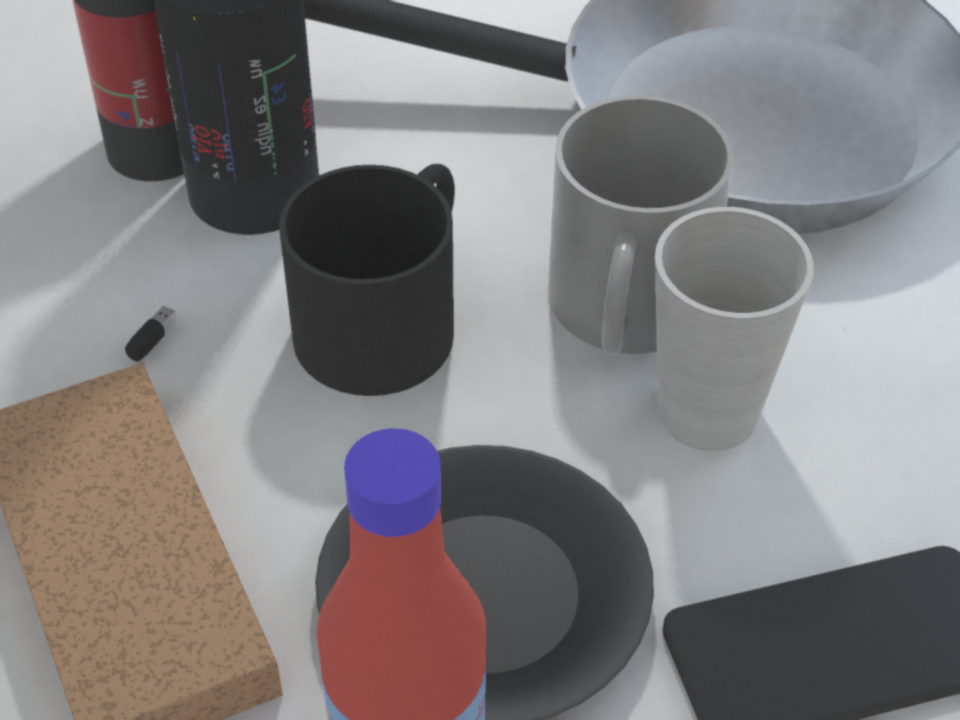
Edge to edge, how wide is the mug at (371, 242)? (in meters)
0.083 metres
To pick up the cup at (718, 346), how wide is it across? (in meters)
0.063 metres
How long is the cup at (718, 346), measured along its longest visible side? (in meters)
0.121 metres
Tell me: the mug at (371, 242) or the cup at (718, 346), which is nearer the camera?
the cup
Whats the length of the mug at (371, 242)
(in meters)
0.117 metres
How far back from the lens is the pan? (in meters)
0.991 metres
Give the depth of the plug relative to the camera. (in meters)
0.834 metres
